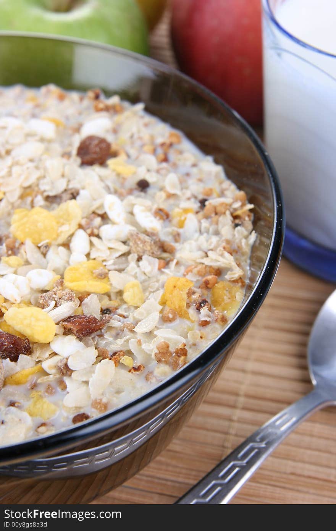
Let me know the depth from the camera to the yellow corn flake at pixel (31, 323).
30 cm
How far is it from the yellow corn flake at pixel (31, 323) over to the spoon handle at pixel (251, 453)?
10 cm
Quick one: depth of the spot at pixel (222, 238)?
34 cm
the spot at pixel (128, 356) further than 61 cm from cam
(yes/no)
no
